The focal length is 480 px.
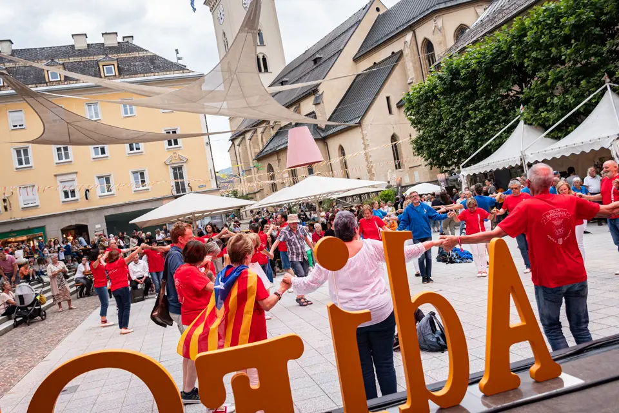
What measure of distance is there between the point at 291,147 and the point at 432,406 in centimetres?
1409

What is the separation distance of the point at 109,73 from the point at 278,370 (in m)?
41.4

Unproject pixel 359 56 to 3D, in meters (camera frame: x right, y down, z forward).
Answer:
(4.76, -14.27, 45.94)

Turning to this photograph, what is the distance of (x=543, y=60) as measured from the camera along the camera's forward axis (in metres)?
18.9

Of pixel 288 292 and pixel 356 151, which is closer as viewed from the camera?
pixel 288 292

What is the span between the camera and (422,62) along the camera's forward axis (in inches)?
1495

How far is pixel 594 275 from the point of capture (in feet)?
25.3

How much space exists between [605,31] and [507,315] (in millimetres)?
17783

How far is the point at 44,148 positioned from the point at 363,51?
92.8 feet

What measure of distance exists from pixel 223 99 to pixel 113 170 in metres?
31.4

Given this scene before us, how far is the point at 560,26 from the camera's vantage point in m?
17.4

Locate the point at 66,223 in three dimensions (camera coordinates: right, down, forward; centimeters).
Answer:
(-1794, 126, 3566)

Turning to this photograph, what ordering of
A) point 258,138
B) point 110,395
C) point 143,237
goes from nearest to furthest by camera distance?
point 110,395 → point 143,237 → point 258,138

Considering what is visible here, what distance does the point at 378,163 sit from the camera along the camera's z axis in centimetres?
3950

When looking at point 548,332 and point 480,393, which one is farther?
point 548,332

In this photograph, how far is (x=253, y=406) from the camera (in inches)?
110

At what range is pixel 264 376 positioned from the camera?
2838mm

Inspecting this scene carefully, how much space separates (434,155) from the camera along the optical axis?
25500 millimetres

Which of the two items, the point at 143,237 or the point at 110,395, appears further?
the point at 143,237

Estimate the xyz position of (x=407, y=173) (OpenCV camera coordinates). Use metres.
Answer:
(7.90, -2.61, 38.75)

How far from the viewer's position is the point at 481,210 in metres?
9.27

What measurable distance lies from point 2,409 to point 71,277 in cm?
1845

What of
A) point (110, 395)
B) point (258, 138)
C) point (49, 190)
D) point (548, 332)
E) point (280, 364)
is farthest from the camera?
point (258, 138)
